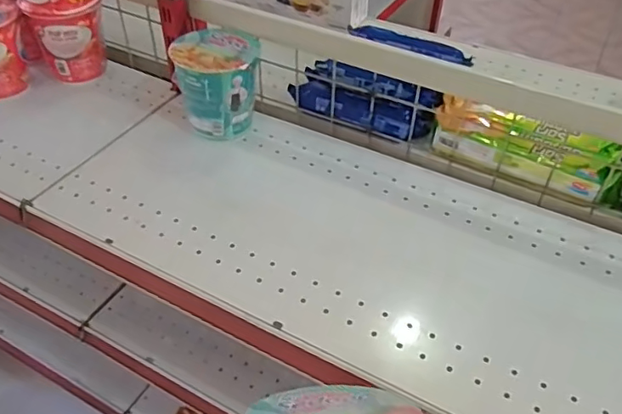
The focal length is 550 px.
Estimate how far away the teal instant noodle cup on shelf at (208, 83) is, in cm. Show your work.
Endpoints: (215, 28), (216, 140)
Physical size ~ 14.3 cm
Size in pixels = sqrt((216 - 215)**2 + (140 - 28)**2) = 112 px
Depth = focal length * physical size / size in pixels = 550 * 14.3 / 112 = 70.2 cm
